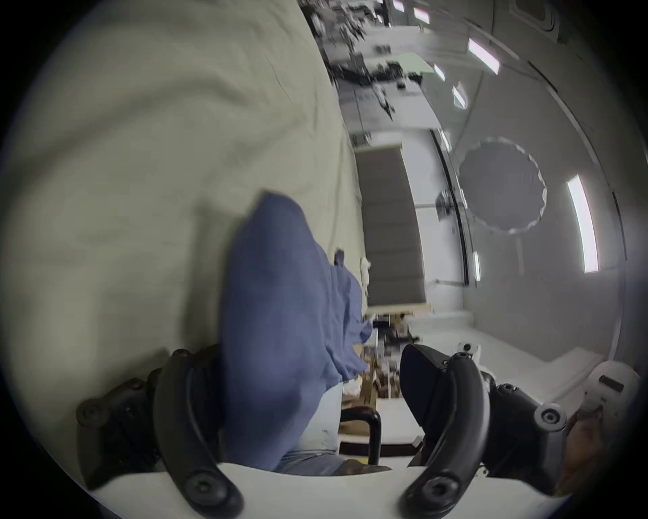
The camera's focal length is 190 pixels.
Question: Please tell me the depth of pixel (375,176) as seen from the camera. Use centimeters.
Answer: roughly 119.1 centimeters

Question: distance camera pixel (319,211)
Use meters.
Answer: roughly 0.273 meters

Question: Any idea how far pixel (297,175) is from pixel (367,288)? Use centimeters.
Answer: roughly 98.0 centimeters

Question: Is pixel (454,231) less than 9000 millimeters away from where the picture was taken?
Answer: yep

